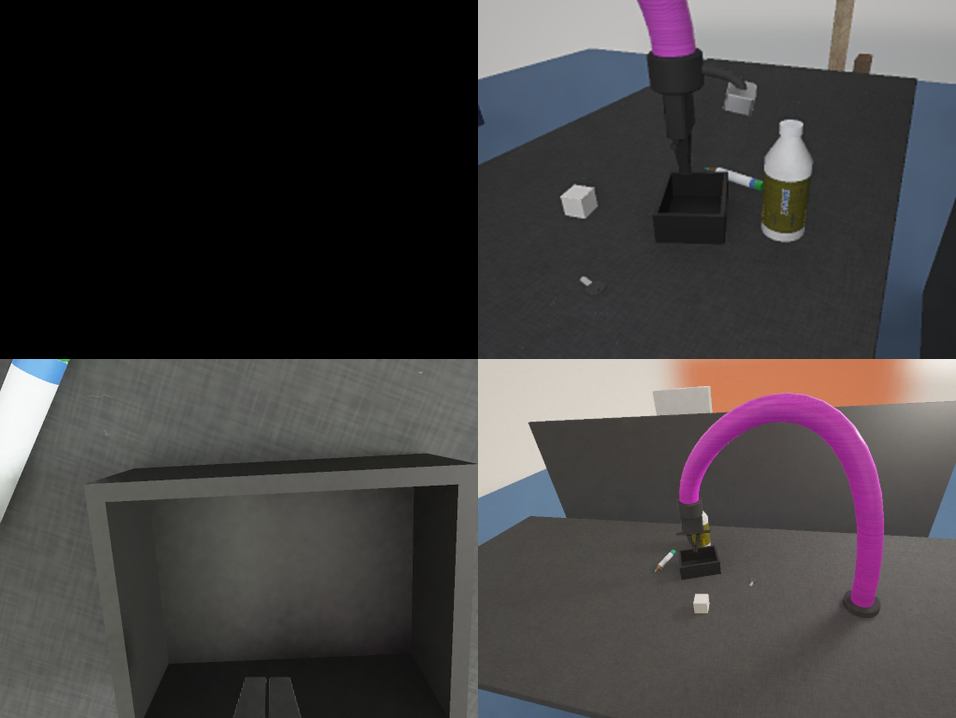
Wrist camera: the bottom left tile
For alignment with the tray seen at (289, 585), how should the TCP move sideways and vertically in the tool frame?

0.9 cm to the right / 0.4 cm up

camera to the tray seen at (289, 585) distance pls

19.5 cm

